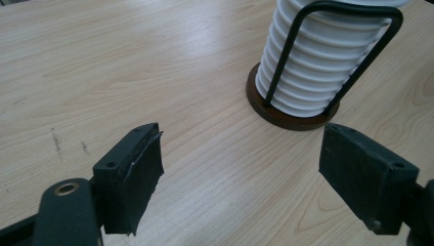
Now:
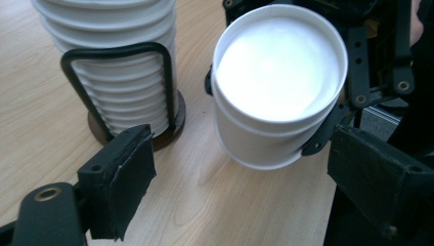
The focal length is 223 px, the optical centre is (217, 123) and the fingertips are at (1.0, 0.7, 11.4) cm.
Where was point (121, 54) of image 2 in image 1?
[361, 14]
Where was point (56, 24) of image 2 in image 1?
out of view
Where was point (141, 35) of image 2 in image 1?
out of view
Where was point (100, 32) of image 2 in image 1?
out of view
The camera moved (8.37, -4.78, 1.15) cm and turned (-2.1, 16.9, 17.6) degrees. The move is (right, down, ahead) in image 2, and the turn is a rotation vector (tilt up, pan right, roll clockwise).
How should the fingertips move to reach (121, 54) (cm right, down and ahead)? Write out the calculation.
In image 1: (361, 14)
Lens distortion: small
With the camera's turn undone = (361, 14) rotated by (2.1, -16.9, -17.6) degrees = (248, -9)
Disparity in x = 248 - 121 = 127 px
Pixels from centre = 248 - 217 = 31 px
Depth = (focal length * move right - pixels from centre * move ahead) / disparity = (223 * 8.37 - 31 * 1.15) / 127 = (1866.51 - 35.65) / 127 = 1830.86 / 127 = 14.4 cm
Right of the camera = (x - centre x) * depth / focal length = (121 - 217) * 14.4 / 223 = -6.2 cm
Down from the camera = (y - centre y) * depth / focal length = (54 - 123) * 14.4 / 223 = -4.5 cm
From the fingertips = (right, down, depth) - fingertips = (-6.2, -4.5, 14.4) - (1.0, 0.7, 11.4) = (-7.2, -5.2, 3.0) cm
Is that point where the fingertips would close? no
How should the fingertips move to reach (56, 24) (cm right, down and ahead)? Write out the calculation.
In image 1: out of view, so can't triangulate
Estimated depth ≈ 13.1 cm
Right of the camera = (x - centre x) * depth / focal length = (56 - 217) * 13.1 / 223 = -9.5 cm
Down from the camera = (y - centre y) * depth / focal length = (24 - 123) * 13.1 / 223 = -5.8 cm
From the fingertips = (right, down, depth) - fingertips = (-9.5, -5.8, 13.1) - (1.0, 0.7, 11.4) = (-10.5, -6.5, 1.7) cm
Is that point where the fingertips would close? no
